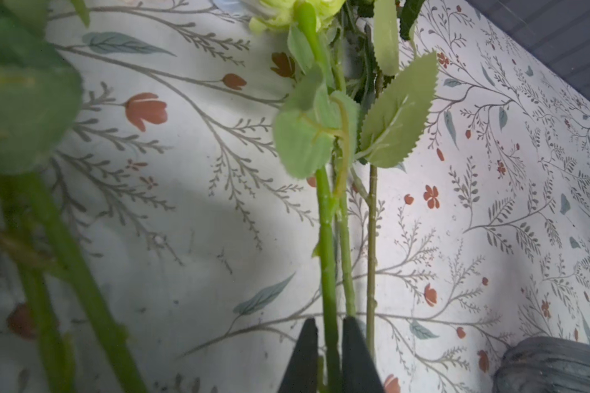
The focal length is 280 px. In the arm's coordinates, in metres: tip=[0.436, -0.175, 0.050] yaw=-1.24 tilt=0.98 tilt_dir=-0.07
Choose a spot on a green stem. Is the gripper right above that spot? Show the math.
Green stem: pixel (327, 253)
Spot straight below the gripper: (287, 328)
Gap right in the image ≈ 0.000 m
Gap up in the image ≈ 0.025 m
Image right, in the arm's axes = (cos(yaw), sin(yaw)) = (cos(-1.24), sin(-1.24)) = (0.325, -0.946)
Image up, in the arm's axes = (-sin(yaw), cos(yaw)) = (0.946, 0.325)
Move = gap right × image right + gap up × image up = 0.000 × (0.325, -0.946) + 0.025 × (0.946, 0.325) = (0.024, 0.008) m
Goal = tip + move = (0.436, -0.175) + (0.024, 0.008) = (0.460, -0.167) m
Length of the move = √(0.024² + 0.008²) = 0.025 m
Lined up (within 0.02 m)? 0.025 ≥ 0.02, so no
